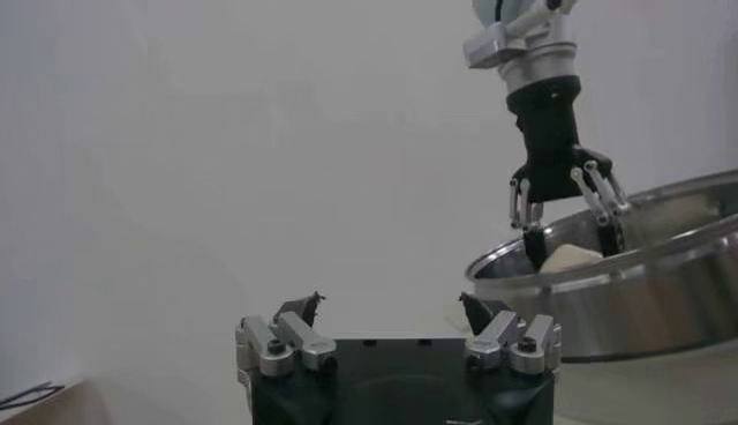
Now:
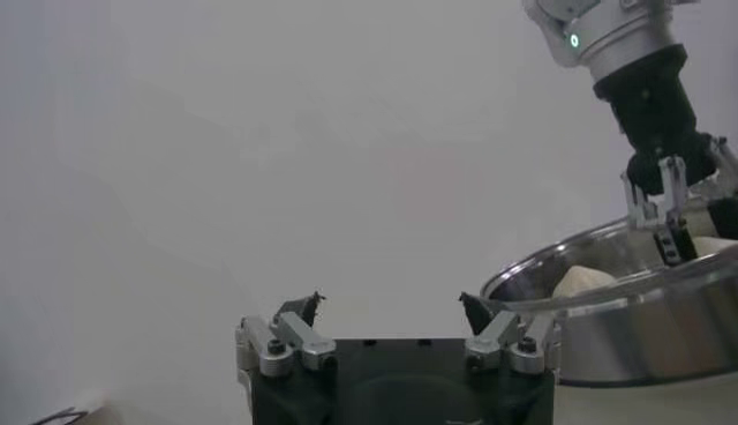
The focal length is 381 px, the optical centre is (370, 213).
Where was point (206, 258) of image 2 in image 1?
[192, 234]
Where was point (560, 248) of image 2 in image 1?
[548, 231]
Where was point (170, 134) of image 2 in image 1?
[155, 107]
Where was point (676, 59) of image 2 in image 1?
moved
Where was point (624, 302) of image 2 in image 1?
[606, 278]
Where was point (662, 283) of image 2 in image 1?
[644, 260]
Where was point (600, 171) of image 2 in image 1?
hidden
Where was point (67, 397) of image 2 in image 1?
[47, 372]
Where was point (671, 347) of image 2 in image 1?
[650, 322]
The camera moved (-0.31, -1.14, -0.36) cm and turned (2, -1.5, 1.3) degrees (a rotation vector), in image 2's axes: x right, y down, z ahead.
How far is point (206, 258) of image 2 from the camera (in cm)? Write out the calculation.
Same point in image 1: (192, 234)
Lens distortion: small
Without the rotation = (192, 234) rotated by (-2, 1.5, -1.3) degrees = (204, 251)
Parallax in y = 251 - 258 = -7 px, too small to triangulate
Depth ≈ 65.4 cm
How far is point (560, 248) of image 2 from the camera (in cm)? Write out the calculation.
Same point in image 1: (548, 231)
Lens distortion: small
Without the rotation = (548, 231) rotated by (-2, 1.5, -1.3) degrees = (561, 240)
Parallax in y = 240 - 248 = -8 px, too small to triangulate
Depth ≈ 48.8 cm
